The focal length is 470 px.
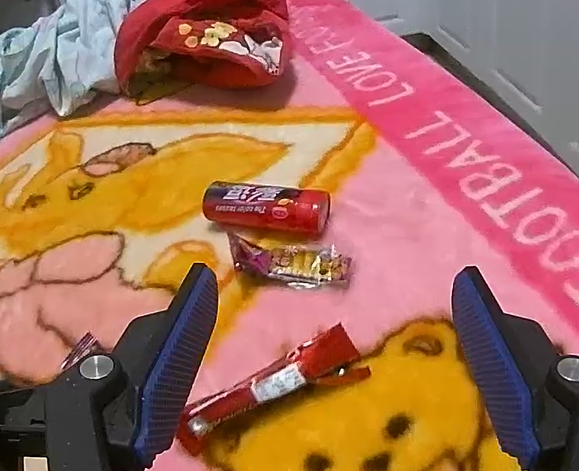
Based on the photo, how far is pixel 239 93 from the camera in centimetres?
50.5

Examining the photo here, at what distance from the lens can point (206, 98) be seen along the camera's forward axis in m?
0.512

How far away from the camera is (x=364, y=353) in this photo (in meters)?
0.264

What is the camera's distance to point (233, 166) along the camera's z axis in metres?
0.409

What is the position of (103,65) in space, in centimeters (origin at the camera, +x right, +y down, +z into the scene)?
(-23.7, -20.2, 52.4)

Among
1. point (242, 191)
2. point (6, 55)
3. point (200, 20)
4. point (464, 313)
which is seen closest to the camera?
point (464, 313)

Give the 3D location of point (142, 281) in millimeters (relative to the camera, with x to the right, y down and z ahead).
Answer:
(-108, 36, 333)

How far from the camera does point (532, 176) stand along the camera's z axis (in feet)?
1.096

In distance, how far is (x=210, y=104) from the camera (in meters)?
0.500

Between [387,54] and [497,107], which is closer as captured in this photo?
[387,54]

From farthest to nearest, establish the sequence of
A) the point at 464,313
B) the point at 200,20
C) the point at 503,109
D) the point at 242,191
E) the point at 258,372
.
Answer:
1. the point at 503,109
2. the point at 200,20
3. the point at 242,191
4. the point at 258,372
5. the point at 464,313

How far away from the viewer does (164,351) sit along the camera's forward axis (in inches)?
3.78

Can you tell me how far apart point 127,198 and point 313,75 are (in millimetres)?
251

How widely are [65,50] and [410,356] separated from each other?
0.541 m

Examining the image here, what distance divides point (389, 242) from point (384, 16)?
4.866 ft

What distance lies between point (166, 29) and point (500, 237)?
1.293ft

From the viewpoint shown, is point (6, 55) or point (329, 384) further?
point (6, 55)

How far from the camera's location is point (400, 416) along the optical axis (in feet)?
0.761

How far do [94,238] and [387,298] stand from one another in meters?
0.244

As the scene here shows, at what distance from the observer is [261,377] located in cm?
23.9

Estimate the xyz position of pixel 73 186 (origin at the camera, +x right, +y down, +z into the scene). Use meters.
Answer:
(-0.216, -0.042, 0.432)

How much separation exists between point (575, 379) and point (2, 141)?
662 millimetres
